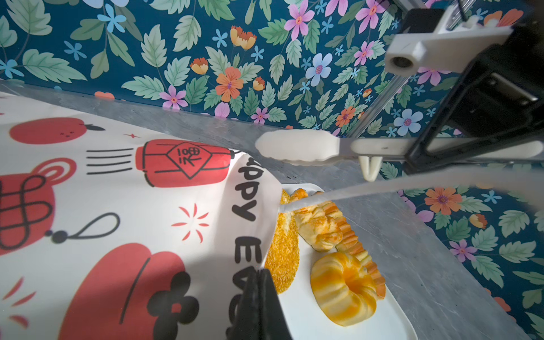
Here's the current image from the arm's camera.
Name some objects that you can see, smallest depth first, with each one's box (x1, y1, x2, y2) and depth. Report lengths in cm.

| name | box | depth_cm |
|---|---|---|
| white tray | [279, 183, 417, 340] | 25.4 |
| braided bread | [291, 189, 342, 252] | 32.3 |

